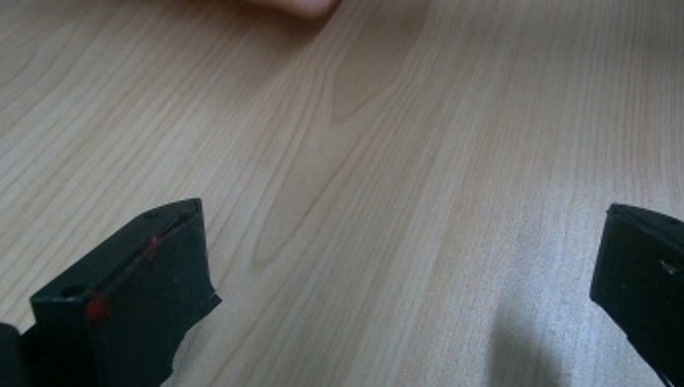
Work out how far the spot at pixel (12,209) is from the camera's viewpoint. Roughly 140 mm from the viewpoint.
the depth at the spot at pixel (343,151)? About 146 mm.
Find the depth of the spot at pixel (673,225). It's 76 mm away.
